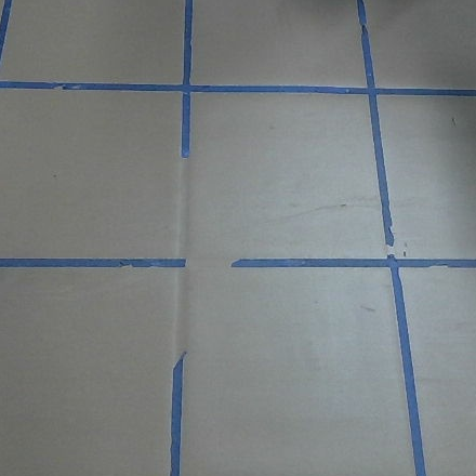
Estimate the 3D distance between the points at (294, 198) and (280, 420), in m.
0.256
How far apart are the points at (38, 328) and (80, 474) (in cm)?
15.7
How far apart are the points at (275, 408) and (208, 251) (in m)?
0.187
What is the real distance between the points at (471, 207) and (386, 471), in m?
0.322
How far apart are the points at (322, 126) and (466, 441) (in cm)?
39.6
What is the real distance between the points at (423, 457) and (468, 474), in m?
0.047
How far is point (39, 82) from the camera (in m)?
0.964
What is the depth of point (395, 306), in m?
0.834
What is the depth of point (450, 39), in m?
1.032
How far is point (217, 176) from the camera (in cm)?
90.9
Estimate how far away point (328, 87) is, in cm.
98.4
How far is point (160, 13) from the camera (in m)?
1.031
